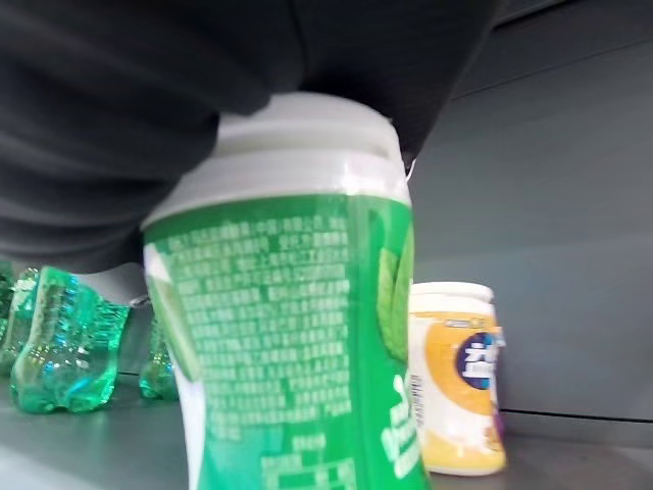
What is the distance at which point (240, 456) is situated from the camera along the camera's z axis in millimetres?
64

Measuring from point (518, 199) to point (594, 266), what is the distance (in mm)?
76

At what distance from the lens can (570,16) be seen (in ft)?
0.95

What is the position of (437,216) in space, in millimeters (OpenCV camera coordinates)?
(122, -42, 311)

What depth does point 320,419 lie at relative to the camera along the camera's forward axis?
0.212ft

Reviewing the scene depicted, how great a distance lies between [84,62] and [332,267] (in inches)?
1.88

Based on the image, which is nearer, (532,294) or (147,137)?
(147,137)

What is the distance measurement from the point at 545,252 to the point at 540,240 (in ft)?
0.04

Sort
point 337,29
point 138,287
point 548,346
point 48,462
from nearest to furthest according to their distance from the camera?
point 337,29, point 138,287, point 48,462, point 548,346

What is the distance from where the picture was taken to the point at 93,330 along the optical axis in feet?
0.89

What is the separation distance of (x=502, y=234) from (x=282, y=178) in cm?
27.7

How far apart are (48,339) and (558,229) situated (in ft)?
1.37

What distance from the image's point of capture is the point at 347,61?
5.8 centimetres

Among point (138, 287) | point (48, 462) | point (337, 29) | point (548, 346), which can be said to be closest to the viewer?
point (337, 29)

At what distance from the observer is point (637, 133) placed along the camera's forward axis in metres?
0.25

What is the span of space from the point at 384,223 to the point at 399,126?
0.089 feet

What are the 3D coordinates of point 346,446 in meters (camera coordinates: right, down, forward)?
(0.007, 0.038, 0.066)

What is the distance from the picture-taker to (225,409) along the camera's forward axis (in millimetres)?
65

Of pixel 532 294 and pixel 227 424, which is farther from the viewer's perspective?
pixel 532 294

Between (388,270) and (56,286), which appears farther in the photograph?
(56,286)

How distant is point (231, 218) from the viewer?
2.41 inches

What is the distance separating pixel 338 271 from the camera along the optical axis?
6.3 cm

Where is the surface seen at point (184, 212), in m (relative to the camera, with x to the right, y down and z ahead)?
(-0.025, -0.009, 0.064)
